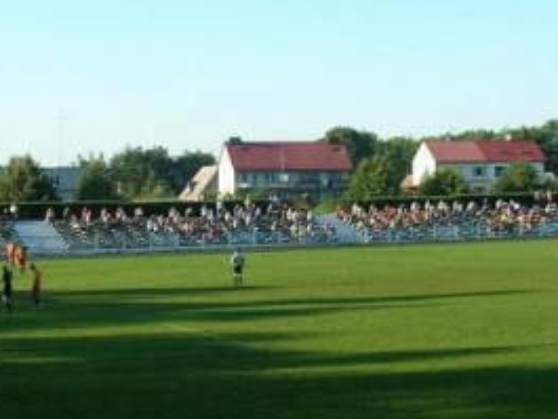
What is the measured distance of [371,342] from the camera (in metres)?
26.4

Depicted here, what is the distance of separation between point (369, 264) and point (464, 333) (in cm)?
2849

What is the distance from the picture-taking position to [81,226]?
7800 centimetres

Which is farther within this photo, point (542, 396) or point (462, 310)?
point (462, 310)

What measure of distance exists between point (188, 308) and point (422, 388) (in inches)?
635

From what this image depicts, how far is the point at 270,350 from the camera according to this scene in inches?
1013

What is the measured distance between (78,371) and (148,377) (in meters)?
1.72

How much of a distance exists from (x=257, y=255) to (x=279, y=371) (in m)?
43.9

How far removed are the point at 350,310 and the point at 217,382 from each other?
12.5 meters

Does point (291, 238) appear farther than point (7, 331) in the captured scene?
Yes

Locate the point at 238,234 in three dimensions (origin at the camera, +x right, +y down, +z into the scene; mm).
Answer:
(-2647, 1660, 77745)

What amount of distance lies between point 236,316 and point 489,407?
15.1m

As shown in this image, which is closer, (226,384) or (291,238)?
(226,384)

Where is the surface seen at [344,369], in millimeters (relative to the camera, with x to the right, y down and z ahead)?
(1230, 3027, 22621)

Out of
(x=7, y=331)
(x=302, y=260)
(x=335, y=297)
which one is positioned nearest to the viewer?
(x=7, y=331)

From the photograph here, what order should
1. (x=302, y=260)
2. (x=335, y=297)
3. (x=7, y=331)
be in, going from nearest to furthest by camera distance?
(x=7, y=331) → (x=335, y=297) → (x=302, y=260)

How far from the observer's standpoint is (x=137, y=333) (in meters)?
29.2

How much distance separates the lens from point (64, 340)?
28.1 meters

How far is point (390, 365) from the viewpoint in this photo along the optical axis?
75.3ft

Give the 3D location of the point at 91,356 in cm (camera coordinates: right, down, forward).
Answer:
(-398, 313, 2510)

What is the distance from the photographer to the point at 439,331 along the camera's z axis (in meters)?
28.1

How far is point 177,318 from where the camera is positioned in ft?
107

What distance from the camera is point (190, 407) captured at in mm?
18940
